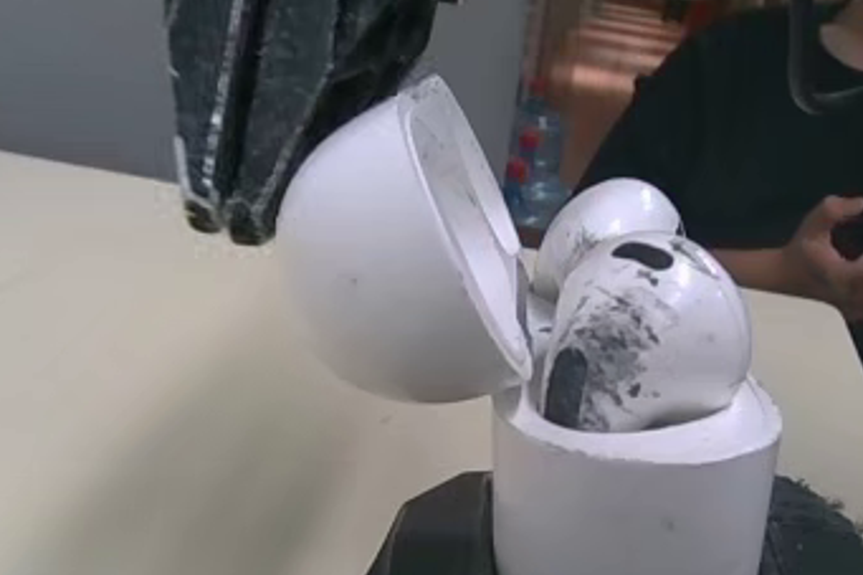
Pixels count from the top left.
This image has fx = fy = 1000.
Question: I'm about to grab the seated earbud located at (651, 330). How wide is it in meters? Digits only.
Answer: 0.014

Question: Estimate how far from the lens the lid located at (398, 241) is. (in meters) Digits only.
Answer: 0.063

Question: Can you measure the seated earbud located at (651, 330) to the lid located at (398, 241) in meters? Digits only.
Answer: 0.017

